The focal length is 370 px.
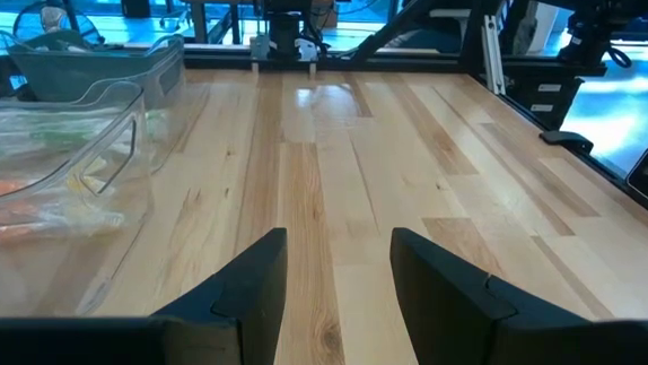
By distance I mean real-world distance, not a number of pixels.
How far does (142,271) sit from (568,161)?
49.0 centimetres

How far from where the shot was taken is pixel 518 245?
32.8 centimetres

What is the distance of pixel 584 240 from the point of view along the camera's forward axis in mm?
340

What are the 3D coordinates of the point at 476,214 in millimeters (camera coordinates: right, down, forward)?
(149, 31, 362)

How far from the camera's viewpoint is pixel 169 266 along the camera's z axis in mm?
288

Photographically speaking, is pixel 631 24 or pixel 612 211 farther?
pixel 631 24

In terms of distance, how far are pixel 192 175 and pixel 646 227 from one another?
457 millimetres

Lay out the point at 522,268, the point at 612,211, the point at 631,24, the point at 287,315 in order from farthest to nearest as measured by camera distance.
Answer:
the point at 631,24, the point at 612,211, the point at 522,268, the point at 287,315

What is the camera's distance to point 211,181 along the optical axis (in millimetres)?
385

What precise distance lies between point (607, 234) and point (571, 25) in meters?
0.619

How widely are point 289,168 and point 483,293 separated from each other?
0.355 meters

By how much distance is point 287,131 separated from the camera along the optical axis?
49.1 centimetres

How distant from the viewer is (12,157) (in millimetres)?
389

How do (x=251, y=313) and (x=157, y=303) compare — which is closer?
(x=251, y=313)

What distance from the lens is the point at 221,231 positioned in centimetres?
32.3

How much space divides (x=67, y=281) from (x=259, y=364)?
271 mm

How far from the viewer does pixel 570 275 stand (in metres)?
0.304

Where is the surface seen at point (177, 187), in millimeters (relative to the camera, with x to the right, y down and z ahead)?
(-151, 5, 373)

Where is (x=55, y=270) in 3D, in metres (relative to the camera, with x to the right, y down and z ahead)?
(-0.208, 0.068, 0.275)

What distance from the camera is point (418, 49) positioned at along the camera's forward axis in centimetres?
82.1

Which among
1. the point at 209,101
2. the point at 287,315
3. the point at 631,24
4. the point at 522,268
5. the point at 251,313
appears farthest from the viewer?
the point at 631,24

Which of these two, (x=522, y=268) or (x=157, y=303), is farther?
(x=522, y=268)

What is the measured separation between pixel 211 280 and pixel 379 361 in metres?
0.199
